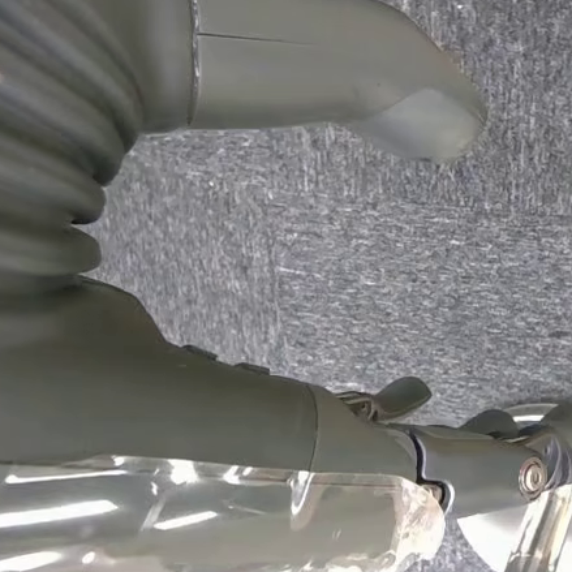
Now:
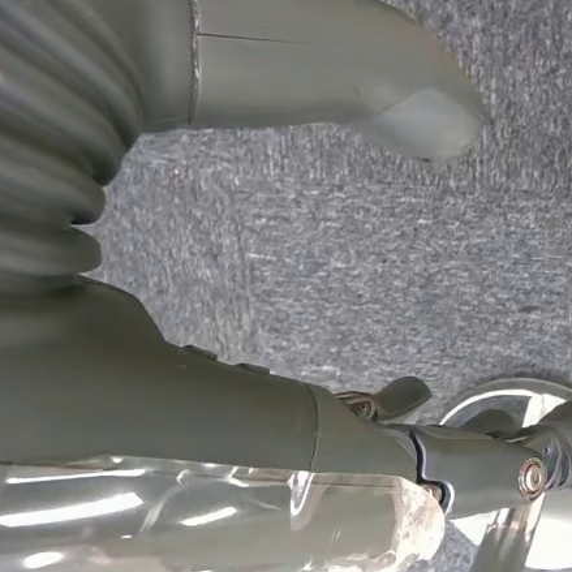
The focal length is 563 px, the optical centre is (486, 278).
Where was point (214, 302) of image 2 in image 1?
[241, 314]
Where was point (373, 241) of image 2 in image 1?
[404, 260]
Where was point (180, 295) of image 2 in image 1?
[208, 305]
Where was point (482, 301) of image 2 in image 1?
[512, 325]
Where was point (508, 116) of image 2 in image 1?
[547, 141]
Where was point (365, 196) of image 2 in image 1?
[398, 215]
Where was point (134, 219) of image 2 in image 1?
[167, 229]
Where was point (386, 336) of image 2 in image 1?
[412, 356]
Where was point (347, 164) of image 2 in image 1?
[381, 183]
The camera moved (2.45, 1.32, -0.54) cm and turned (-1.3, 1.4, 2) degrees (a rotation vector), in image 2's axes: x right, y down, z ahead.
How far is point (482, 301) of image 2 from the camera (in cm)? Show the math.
In image 1: (512, 325)
Lens distortion: small
Corrected for the turn = (512, 325) rotated by (1.3, -1.4, -2) degrees = (500, 311)
Disparity in x = 500 − 482 = 18 px
Pixels from centre = 500 − 486 = 14 px
Depth = (focal length × move right − pixels from centre × move ahead) ÷ disparity = (563 × 2.45 − 14 × (-0.54)) ÷ 18 = (1379.35 − (-7.56)) ÷ 18 = 1386.91 ÷ 18 = 77.1 cm
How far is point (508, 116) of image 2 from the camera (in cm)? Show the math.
In image 1: (547, 141)
Lens distortion: small
Corrected for the turn = (547, 141) rotated by (1.3, -1.4, -2) degrees = (528, 126)
Disparity in x = 528 − 508 = 20 px
Pixels from centre = 528 − 486 = 42 px
Depth = (focal length × move right − pixels from centre × move ahead) ÷ disparity = (563 × 2.45 − 42 × (-0.54)) ÷ 20 = (1379.35 − (-22.68)) ÷ 20 = 1402.03 ÷ 20 = 70.1 cm
